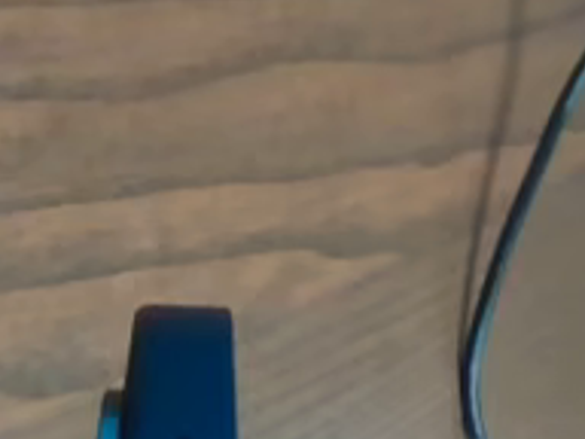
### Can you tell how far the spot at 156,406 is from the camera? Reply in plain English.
Measured from the camera, the spot at 156,406 is 3.4 inches away.

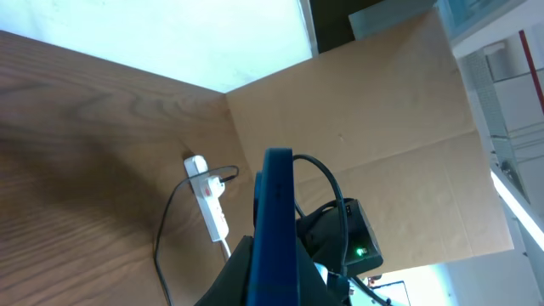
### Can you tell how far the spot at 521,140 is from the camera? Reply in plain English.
Measured from the camera, the spot at 521,140 is 98.6 inches away.

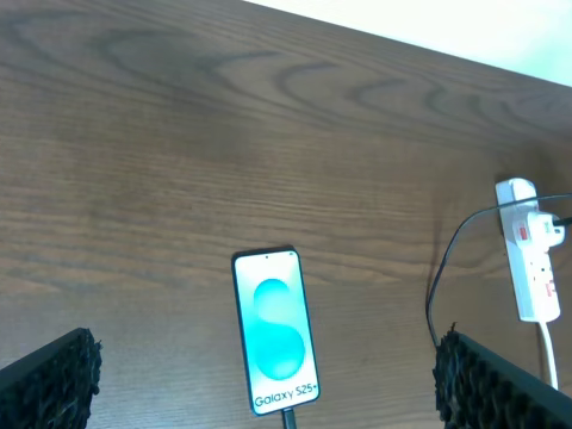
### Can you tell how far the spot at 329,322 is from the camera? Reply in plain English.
Measured from the camera, the spot at 329,322 is 17.1 inches away.

